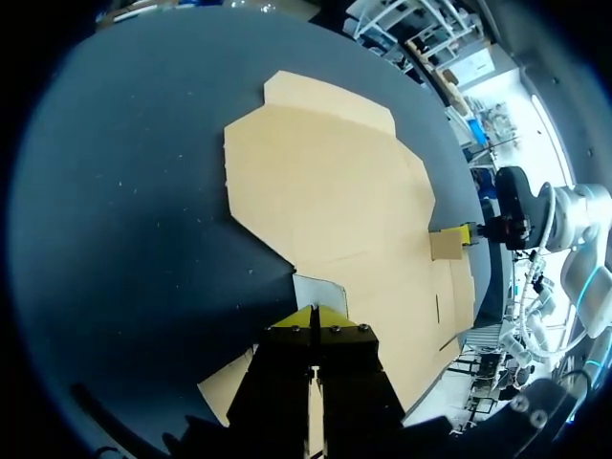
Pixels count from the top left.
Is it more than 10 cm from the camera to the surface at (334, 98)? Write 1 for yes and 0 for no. 1
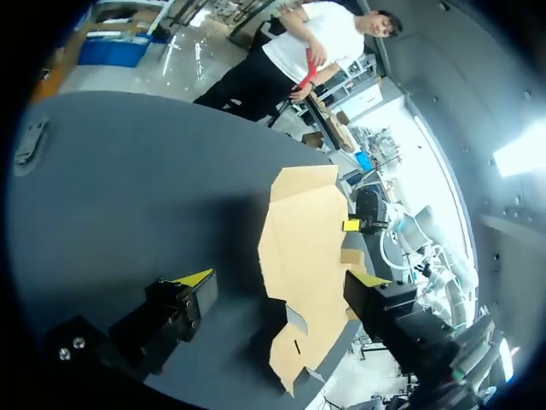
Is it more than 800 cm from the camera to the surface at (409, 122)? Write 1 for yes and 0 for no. 0
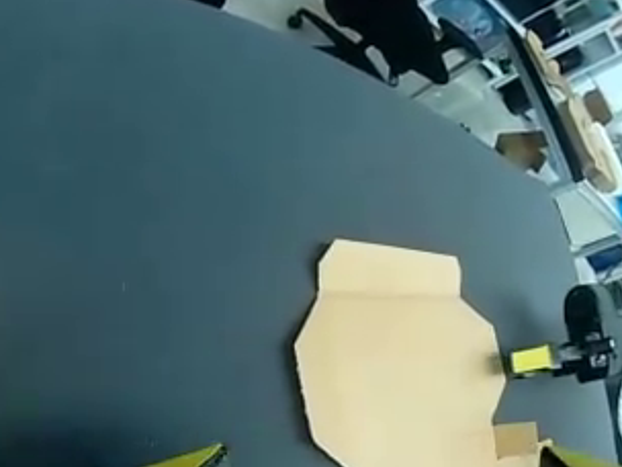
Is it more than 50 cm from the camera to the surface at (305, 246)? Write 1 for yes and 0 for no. 0
